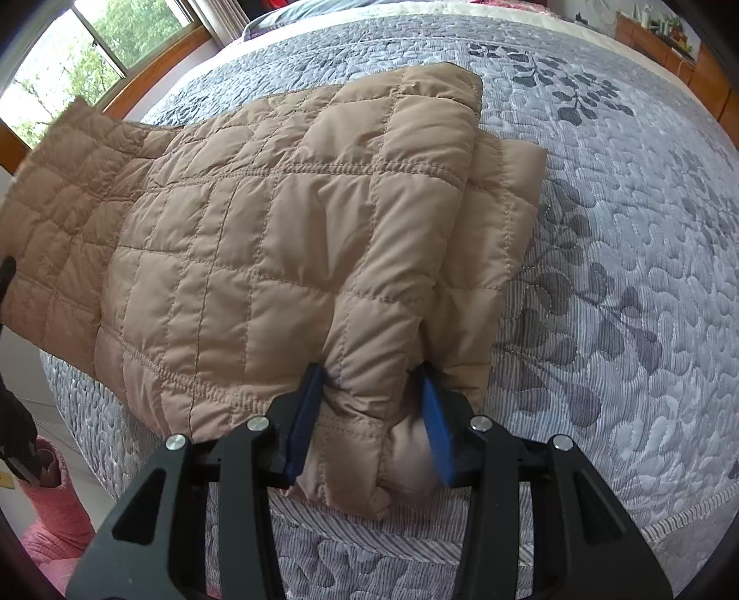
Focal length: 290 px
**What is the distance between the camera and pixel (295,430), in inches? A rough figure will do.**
It's roughly 3 inches from the lens.

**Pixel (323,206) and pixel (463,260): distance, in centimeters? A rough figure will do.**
I'd say 6 centimeters.

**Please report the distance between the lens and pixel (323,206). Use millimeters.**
The depth is 116 millimeters.

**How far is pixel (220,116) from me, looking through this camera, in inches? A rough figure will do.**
I'd say 7 inches.

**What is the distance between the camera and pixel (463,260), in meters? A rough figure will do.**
Its depth is about 0.12 meters.

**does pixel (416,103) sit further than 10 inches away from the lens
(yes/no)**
No.

